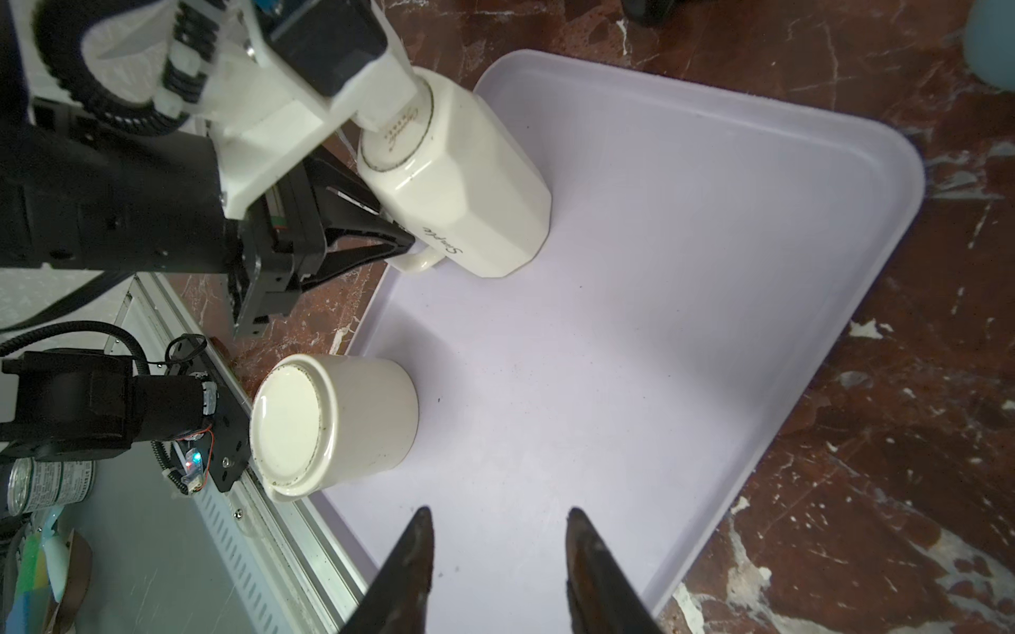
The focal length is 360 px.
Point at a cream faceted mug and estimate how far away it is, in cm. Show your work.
Position in the image: (455, 182)
Edge pixels: (396, 221), (510, 135)
Size in the image = √((510 − 396)² + (221 − 135)²) = 143 px
Physical size ≈ 7.7 cm
Distance = focal length × physical size ÷ size in the image = 360 × 7.7 ÷ 143 = 19.4 cm
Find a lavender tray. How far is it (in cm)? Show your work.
Position in the image: (660, 273)
Edge pixels: (430, 269), (774, 436)
Size in the image = √((774 − 430)² + (436 − 269)²) = 382 px
Physical size ≈ 23.8 cm
Distance = focal length × physical size ÷ size in the image = 360 × 23.8 ÷ 382 = 22.4 cm
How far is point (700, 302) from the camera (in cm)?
20.1
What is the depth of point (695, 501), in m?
0.188
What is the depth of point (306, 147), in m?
0.135
